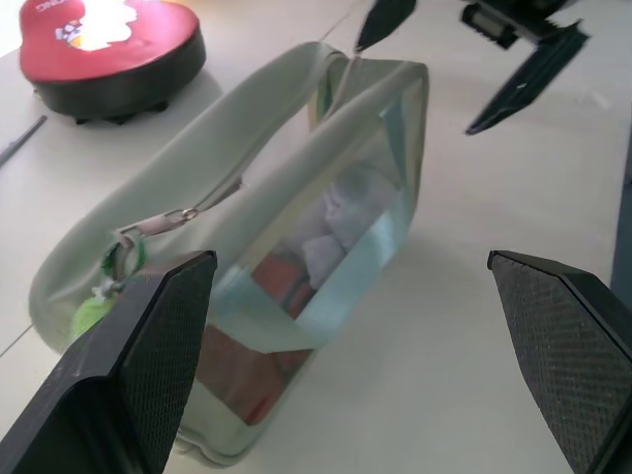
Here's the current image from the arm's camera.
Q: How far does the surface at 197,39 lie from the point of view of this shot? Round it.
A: About 46 centimetres from the camera.
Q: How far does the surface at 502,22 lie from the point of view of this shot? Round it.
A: About 22 centimetres from the camera.
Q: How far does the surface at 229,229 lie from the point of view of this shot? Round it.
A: About 16 centimetres from the camera.
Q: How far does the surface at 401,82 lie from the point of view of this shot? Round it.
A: About 23 centimetres from the camera.
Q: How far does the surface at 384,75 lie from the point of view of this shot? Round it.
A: About 24 centimetres from the camera.
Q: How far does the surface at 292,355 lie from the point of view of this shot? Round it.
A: About 26 centimetres from the camera.
